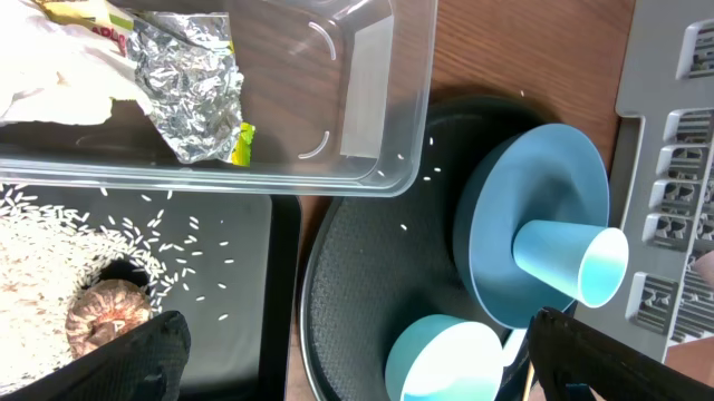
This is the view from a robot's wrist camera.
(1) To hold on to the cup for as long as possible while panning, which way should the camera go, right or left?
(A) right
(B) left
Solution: A
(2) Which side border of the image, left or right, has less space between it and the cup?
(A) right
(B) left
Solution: A
